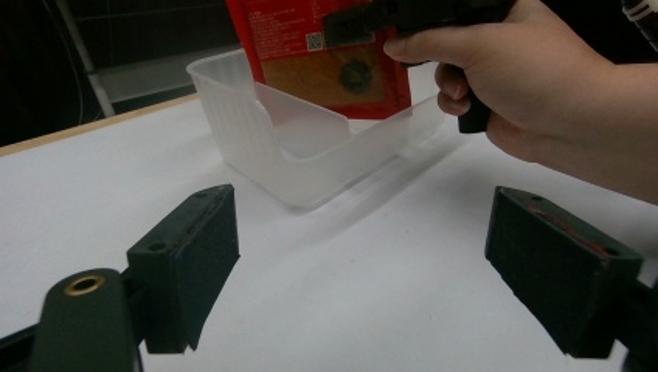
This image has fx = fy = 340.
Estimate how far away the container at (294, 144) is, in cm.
32.7
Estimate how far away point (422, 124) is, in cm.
33.2
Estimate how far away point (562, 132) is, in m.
0.191
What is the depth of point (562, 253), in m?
0.072
